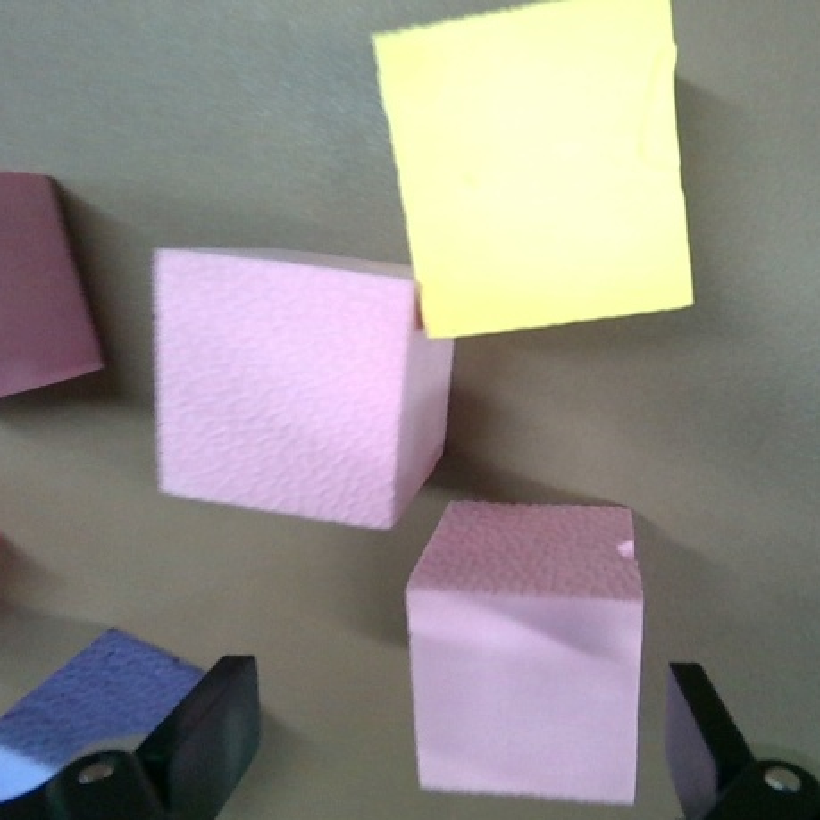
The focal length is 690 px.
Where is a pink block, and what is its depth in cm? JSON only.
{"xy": [526, 594], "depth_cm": 17.2}
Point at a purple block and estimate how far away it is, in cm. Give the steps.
Position in the image: (9, 326)
Endpoints: (15, 174), (15, 392)
Apparent span = 392 - 174 = 218 px
Real span: about 6.6 cm
Distance = focal length * real span / apparent span = 690 * 6.6 / 218 = 20.9 cm
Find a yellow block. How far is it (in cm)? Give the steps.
Position in the image: (533, 129)
Endpoints: (401, 182), (677, 146)
Apparent span = sqrt((677 - 401)^2 + (182 - 146)^2) = 278 px
Real span: about 5.8 cm
Distance = focal length * real span / apparent span = 690 * 5.8 / 278 = 14.4 cm
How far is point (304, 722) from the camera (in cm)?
26.4
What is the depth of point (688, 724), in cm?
12.9
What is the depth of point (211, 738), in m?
0.13
